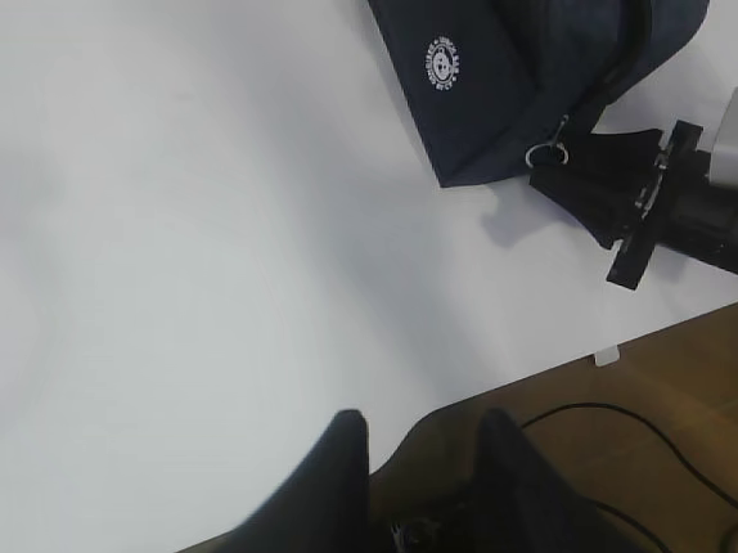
Am I to the right of the bag at pixel 498,73, meaning I should slide left? Yes or no?
=> no
In the direction the fingers point, how far is the bag at pixel 498,73 ahead of the jaws in m?
=> 0.331 meters
